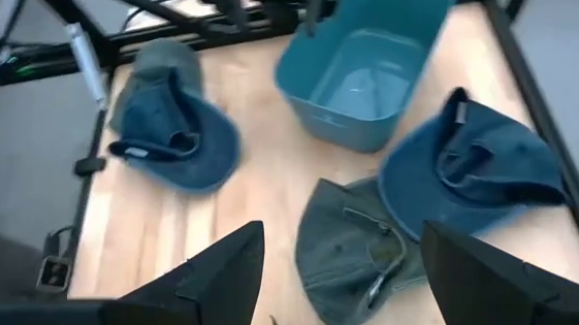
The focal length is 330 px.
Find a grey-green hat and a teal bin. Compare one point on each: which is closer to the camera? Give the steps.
Grey-green hat: pixel (358, 257), depth ≈ 43.6 cm
Teal bin: pixel (349, 70), depth ≈ 59.1 cm
Compare the depths: 43.6 < 59.1
Closer to the camera: grey-green hat
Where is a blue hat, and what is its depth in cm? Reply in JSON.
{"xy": [470, 169], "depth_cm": 46.6}
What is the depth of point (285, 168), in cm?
53.3
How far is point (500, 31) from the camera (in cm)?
56.7
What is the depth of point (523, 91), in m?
0.52
